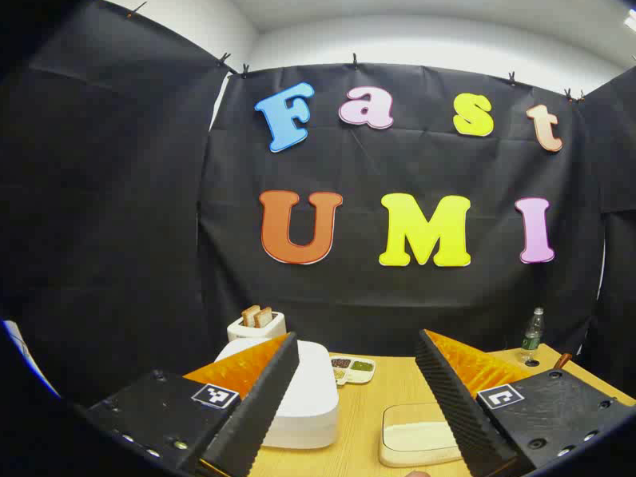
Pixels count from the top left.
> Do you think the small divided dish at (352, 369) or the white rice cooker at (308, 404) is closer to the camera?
The white rice cooker
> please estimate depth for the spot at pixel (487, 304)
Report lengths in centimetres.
79.6cm
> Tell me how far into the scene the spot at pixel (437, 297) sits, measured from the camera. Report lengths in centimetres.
85.0cm
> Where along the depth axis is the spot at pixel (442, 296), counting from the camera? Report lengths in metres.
0.846m
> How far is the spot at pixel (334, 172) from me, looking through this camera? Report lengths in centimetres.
95.6cm
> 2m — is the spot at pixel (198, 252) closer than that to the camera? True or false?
True
